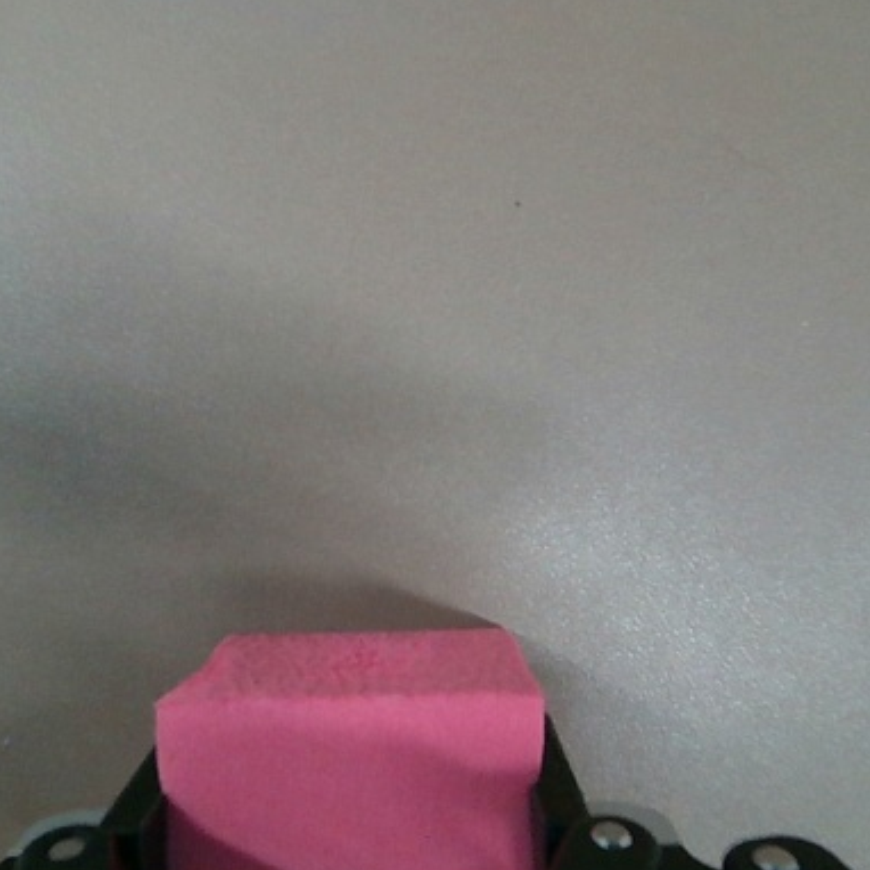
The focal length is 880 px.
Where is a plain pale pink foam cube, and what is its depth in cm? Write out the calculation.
Position in the image: (351, 773)
Endpoints: (169, 800), (527, 800)
Apparent size = 527 - 169 = 358 px
Physical size ~ 5.3 cm
Depth = focal length * physical size / apparent size = 880 * 5.3 / 358 = 13.0 cm
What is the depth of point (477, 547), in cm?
18.9
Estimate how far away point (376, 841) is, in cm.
13.1
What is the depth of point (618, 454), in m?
0.191
